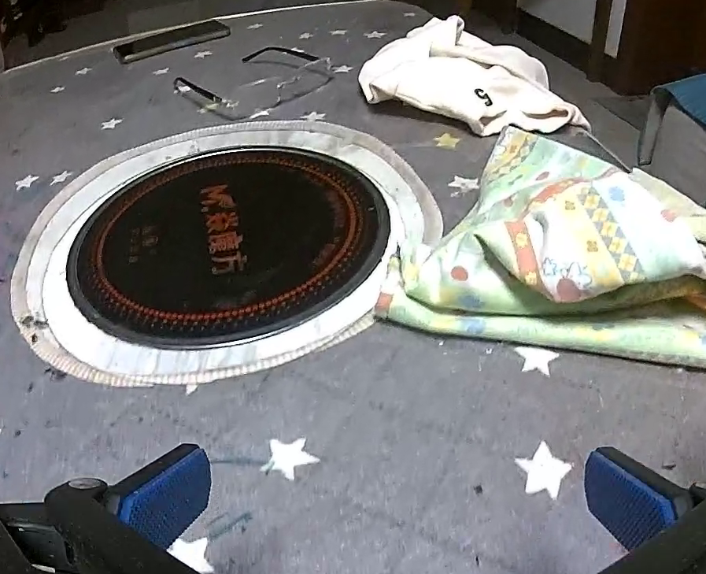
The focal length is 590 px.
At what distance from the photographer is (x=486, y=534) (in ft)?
0.754

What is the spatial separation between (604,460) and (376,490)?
5.75 inches

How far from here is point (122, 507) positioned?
0.099 meters

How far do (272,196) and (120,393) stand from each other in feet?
0.662

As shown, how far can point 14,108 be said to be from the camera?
634 mm

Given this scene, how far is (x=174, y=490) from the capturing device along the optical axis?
11.6 cm

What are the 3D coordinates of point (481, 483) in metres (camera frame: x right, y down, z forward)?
(0.057, 0.088, 0.249)

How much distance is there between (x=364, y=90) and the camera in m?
0.538

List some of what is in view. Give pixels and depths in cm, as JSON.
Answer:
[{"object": "phone", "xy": [170, 40], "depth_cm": 74.4}, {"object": "cream garment", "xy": [467, 79], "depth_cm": 51.3}, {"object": "crumpled pastel blanket", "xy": [591, 259], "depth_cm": 26.8}, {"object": "round black hob", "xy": [231, 246], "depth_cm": 39.5}]

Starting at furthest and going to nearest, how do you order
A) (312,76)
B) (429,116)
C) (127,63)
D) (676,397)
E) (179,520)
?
(127,63), (312,76), (429,116), (676,397), (179,520)

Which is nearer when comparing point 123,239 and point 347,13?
point 123,239

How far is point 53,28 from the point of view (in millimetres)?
3502

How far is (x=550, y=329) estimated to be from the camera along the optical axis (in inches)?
11.86

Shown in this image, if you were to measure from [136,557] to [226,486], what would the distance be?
0.615ft

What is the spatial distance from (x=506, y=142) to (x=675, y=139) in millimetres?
886

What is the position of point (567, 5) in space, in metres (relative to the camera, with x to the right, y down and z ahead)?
(0.976, -1.332, 2.388)

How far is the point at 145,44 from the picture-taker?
750mm

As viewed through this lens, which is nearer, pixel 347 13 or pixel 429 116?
pixel 429 116
